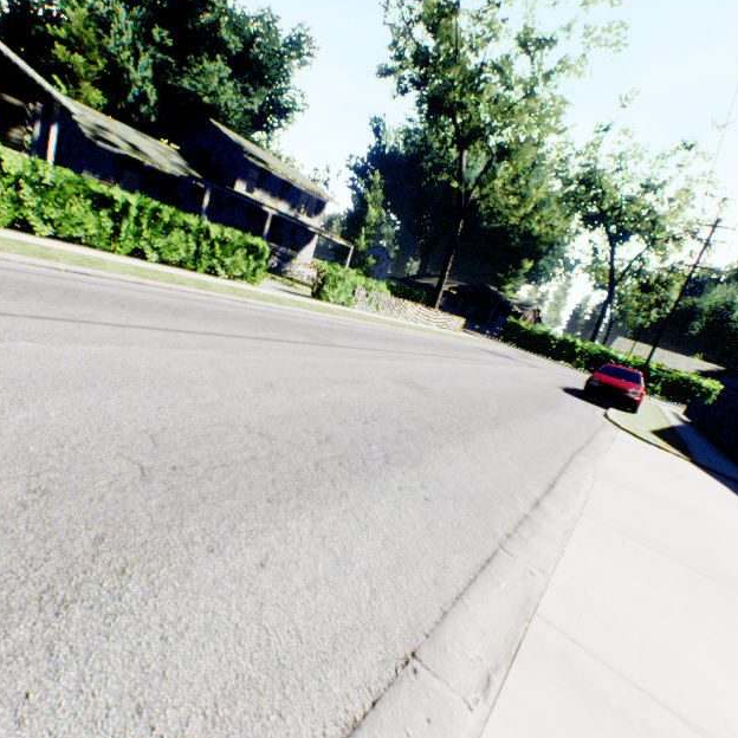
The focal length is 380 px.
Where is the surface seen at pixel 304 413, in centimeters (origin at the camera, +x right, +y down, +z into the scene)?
(-72, 49, 420)

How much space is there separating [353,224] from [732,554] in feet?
210

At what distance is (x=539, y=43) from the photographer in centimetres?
1999

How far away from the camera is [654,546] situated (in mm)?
3742

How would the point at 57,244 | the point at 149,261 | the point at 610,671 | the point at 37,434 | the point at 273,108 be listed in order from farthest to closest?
1. the point at 273,108
2. the point at 149,261
3. the point at 57,244
4. the point at 37,434
5. the point at 610,671

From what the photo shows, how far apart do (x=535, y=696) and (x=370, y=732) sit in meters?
0.86

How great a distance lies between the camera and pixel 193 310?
7.49 meters

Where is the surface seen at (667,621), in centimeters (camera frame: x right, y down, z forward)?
(208, 176, 266)

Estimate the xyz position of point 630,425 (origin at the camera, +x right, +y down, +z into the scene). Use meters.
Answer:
(7.78, 1.67, 11.30)

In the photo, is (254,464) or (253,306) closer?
(254,464)

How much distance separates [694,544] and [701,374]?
56402 mm

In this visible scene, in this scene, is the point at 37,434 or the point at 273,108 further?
the point at 273,108

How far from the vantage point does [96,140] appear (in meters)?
22.0

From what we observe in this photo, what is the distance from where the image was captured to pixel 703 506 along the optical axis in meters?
5.54

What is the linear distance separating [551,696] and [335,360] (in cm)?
596

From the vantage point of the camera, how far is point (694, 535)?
4.33 meters

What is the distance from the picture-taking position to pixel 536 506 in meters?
3.79

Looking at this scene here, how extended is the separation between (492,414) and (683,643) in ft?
15.6

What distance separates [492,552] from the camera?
277 centimetres

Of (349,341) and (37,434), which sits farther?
(349,341)

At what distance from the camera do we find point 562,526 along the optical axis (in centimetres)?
355

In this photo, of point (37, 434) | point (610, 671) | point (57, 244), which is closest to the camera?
point (610, 671)

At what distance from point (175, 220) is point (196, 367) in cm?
921
